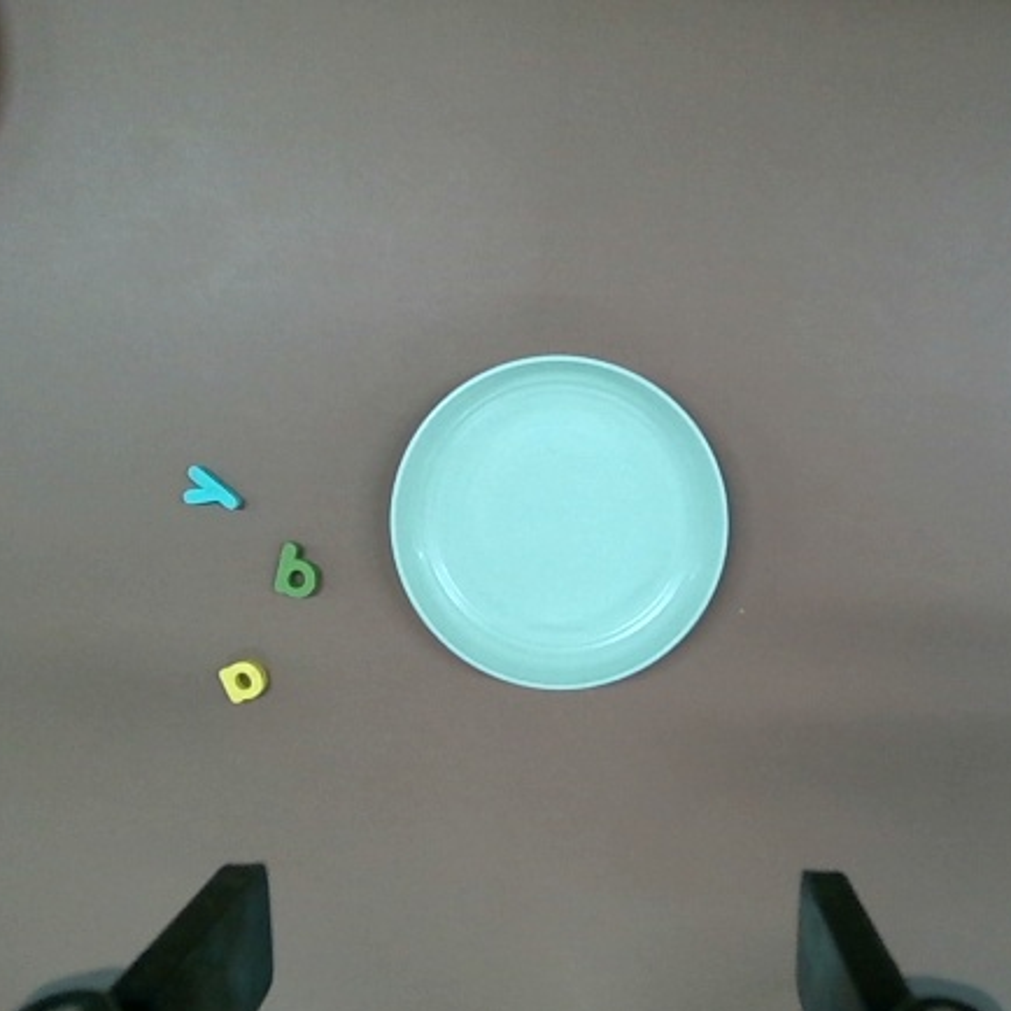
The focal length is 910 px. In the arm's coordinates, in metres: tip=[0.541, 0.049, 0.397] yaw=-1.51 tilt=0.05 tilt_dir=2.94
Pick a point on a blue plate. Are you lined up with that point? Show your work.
Blue plate: pixel (557, 511)
Where the gripper would land: (587, 552)
Error right in the picture ≈ -0.017 m
Error up in the picture ≈ 0.026 m
Picture right, in the arm's axes = (cos(yaw), sin(yaw)) = (cos(-1.51), sin(-1.51)) = (0.061, -0.998)
Picture up, in the arm's axes = (-sin(yaw), cos(yaw)) = (0.998, 0.061)
Move = error right × picture right + error up × picture up = -0.017 × (0.061, -0.998) + 0.026 × (0.998, 0.061) = (0.025, 0.019) m
New position = tip + move = (0.541, 0.049) + (0.025, 0.019) = (0.566, 0.068) m
Length of the move = √(0.025² + 0.019²) = 0.031 m
Lined up (within 0.02 m)? 0.031 ≥ 0.02, so no
